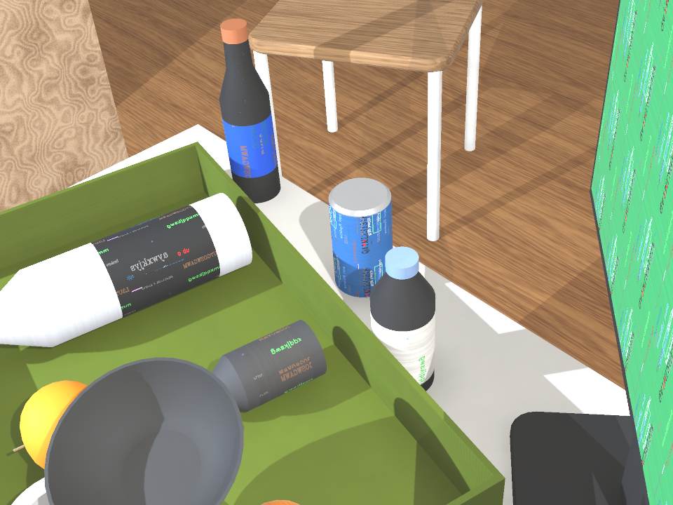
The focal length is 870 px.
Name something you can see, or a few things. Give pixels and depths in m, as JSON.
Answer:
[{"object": "bowl", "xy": [147, 438], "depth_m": 0.749}]

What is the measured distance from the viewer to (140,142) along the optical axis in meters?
2.40

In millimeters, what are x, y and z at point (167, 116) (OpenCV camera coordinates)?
(-482, -390, 2502)

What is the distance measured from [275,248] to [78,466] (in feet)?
1.10

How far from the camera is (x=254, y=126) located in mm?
1045

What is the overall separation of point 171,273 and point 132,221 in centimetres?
19.2

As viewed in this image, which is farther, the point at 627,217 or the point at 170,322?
the point at 170,322

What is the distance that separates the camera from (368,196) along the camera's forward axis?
910mm

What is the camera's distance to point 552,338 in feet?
5.74

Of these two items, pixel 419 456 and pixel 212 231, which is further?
pixel 212 231

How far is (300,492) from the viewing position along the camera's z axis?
77.8 cm

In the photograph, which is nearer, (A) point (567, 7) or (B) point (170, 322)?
(B) point (170, 322)

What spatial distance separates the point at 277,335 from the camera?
0.85 metres

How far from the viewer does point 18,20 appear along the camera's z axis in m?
1.32

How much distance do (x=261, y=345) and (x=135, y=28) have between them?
235.9cm

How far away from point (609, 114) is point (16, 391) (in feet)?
2.10

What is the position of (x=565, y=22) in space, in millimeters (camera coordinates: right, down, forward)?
(732, -736, 2797)

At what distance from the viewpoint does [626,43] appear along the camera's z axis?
0.72m
